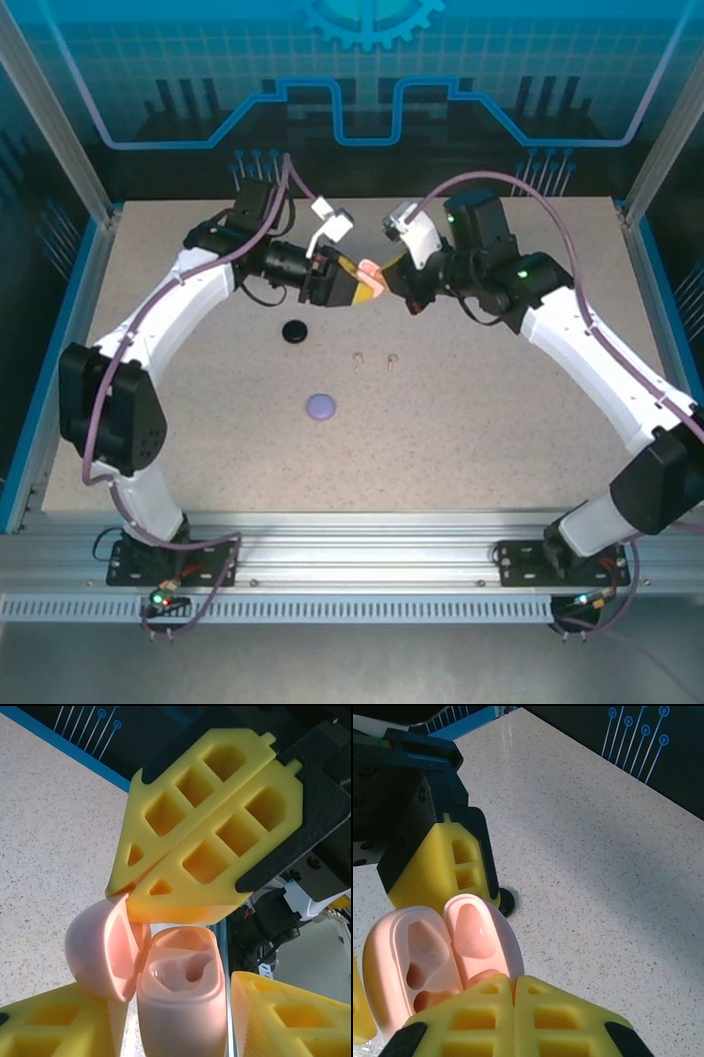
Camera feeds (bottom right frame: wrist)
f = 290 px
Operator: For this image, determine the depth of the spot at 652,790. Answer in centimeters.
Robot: I'd estimate 53.9 cm.
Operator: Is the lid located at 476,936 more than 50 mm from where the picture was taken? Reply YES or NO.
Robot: YES
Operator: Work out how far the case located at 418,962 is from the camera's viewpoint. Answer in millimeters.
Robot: I'd estimate 84 mm.
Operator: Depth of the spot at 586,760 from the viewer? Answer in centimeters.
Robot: The spot at 586,760 sits about 59.0 cm away.
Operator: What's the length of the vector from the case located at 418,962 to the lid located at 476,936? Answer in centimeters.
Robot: Estimated: 2.0 cm.
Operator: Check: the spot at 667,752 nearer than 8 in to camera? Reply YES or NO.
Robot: NO
